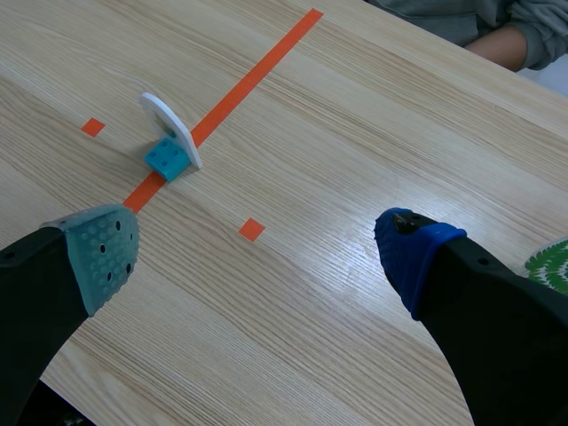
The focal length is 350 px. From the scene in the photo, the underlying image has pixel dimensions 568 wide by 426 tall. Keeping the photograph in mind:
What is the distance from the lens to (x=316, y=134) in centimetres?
41.1

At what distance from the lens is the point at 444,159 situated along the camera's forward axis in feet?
1.348

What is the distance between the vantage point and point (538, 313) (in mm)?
62

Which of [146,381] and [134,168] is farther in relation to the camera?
[134,168]

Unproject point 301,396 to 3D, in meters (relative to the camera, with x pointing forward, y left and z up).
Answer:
(0.298, -0.010, -0.160)

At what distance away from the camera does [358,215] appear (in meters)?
0.373

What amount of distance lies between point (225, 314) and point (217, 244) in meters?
0.069

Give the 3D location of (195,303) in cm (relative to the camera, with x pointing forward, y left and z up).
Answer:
(32.2, 8.7, -8.6)

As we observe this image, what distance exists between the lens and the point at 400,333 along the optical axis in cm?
32.6

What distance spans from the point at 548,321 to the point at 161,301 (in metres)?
0.314

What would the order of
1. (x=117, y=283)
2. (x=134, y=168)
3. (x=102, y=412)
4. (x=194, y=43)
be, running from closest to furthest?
(x=117, y=283), (x=102, y=412), (x=134, y=168), (x=194, y=43)

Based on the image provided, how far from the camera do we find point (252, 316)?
322 mm

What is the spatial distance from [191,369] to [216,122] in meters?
0.263

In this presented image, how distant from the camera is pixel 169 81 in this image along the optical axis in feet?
1.393

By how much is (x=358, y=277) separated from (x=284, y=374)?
0.115 m

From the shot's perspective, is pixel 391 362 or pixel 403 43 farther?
pixel 403 43

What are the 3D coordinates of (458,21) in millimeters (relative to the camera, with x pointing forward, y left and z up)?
(641, -316, 355)

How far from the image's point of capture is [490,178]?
40.5 cm

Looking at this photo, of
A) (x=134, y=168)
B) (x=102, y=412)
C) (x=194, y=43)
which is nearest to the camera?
(x=102, y=412)

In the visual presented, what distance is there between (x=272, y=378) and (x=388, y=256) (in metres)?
0.235

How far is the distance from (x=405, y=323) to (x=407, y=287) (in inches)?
10.04

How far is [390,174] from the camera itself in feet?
1.302
